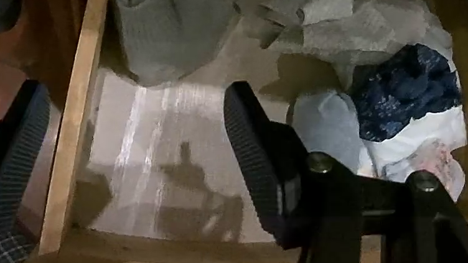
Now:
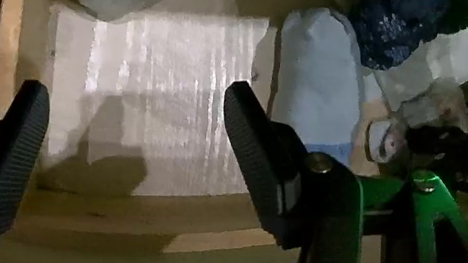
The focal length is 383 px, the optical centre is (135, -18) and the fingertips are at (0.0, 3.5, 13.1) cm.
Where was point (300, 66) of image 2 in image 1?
[308, 136]
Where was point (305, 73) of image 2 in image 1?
[312, 140]
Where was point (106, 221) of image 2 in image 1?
[134, 254]
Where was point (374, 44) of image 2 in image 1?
[372, 119]
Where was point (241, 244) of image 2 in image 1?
out of view
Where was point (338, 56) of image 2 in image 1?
[341, 128]
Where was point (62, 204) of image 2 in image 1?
[95, 240]
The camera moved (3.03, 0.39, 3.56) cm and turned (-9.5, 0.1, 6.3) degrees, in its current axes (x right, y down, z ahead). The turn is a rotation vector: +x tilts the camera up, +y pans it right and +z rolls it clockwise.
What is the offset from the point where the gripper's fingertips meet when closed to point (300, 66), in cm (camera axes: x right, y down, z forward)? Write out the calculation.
Match in image 1: (308, 136)
Lens distortion: too large to triangulate
Estimated depth ~ 19.9 cm
Right of the camera ~ 9.4 cm
Down from the camera ~ 4.8 cm
Offset = (right, down, depth) - fingertips = (9.4, 4.8, 19.9) - (0.0, 3.5, 13.1) = (9.4, 1.3, 6.8) cm
Would the fingertips close on that exact spot? no
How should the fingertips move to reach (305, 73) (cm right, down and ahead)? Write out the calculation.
Match in image 1: (312, 140)
Lens distortion: too large to triangulate
Estimated depth ~ 19.6 cm
Right of the camera ~ 9.6 cm
Down from the camera ~ 5.1 cm
Offset = (right, down, depth) - fingertips = (9.6, 5.1, 19.6) - (0.0, 3.5, 13.1) = (9.6, 1.6, 6.5) cm
Would the fingertips close on that exact spot? no
